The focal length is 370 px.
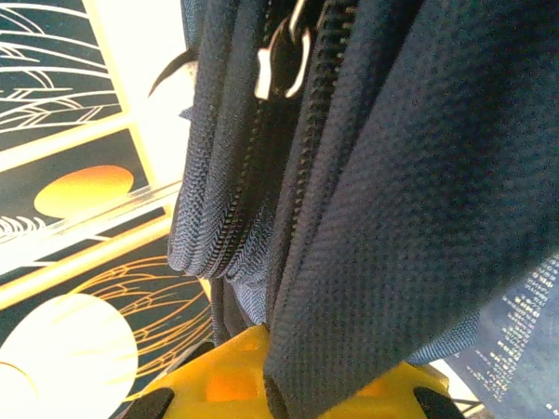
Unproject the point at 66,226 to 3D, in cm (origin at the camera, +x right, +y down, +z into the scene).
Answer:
(-44.3, 3.5, 76.2)

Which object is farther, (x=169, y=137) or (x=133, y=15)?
(x=169, y=137)

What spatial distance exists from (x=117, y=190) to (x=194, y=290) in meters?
0.263

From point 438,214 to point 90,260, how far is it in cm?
83.9

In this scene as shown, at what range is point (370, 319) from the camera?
5.5cm

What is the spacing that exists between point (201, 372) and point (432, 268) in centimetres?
4.6

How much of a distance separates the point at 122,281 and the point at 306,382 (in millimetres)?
784

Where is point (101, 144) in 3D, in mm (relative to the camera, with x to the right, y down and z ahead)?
(-301, -110, 622)

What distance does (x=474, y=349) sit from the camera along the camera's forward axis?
0.623 feet

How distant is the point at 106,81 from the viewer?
0.516 metres

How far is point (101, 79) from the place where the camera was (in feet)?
1.672

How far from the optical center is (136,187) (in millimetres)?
787

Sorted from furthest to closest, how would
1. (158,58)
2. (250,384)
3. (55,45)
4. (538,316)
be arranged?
(158,58) → (55,45) → (538,316) → (250,384)

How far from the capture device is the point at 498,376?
0.589ft

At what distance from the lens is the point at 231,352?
75 millimetres

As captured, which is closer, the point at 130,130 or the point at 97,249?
the point at 130,130

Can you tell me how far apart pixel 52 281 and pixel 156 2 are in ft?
1.926

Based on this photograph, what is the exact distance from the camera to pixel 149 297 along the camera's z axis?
759mm

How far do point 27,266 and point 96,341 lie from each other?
214 millimetres

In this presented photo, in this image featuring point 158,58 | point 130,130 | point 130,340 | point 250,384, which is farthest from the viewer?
point 130,340

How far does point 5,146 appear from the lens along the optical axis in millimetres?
523

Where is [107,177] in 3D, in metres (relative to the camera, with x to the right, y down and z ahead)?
(-0.333, -0.061, 0.711)
